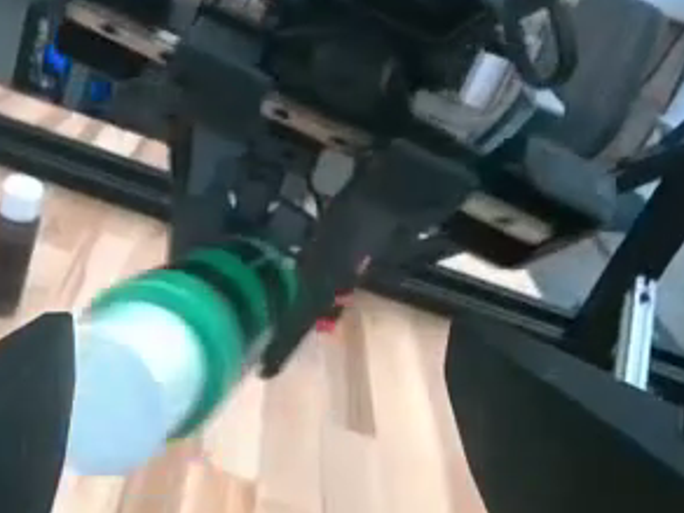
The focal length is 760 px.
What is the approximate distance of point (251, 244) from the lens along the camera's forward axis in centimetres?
20.6

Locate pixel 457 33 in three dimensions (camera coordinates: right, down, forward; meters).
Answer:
(0.031, -0.061, 0.213)

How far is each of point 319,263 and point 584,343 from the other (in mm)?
639

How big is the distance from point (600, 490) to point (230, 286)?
0.365 ft

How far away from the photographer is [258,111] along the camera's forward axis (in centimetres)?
21.3

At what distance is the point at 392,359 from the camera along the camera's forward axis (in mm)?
673

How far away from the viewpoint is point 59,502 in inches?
15.87

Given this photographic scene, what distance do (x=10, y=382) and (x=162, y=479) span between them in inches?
15.81

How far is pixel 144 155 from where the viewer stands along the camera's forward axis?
81.9 centimetres

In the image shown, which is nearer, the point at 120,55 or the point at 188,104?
the point at 188,104

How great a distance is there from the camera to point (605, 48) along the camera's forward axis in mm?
2923

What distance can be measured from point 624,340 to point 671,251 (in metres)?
0.091

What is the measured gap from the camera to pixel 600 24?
2939 mm

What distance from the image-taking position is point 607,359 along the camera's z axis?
2.597ft

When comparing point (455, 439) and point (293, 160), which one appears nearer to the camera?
point (293, 160)

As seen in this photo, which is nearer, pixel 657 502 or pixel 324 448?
pixel 657 502

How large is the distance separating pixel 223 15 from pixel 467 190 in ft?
0.287

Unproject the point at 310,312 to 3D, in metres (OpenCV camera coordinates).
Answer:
(-0.010, 0.015, 0.213)

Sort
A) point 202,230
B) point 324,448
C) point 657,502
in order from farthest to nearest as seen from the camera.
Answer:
point 324,448 → point 202,230 → point 657,502

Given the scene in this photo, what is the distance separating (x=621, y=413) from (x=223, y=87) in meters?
0.155

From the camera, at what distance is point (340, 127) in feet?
0.776

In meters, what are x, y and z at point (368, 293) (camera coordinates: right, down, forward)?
(0.023, 0.036, 0.758)

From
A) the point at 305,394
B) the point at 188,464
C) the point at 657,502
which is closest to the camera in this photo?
the point at 657,502
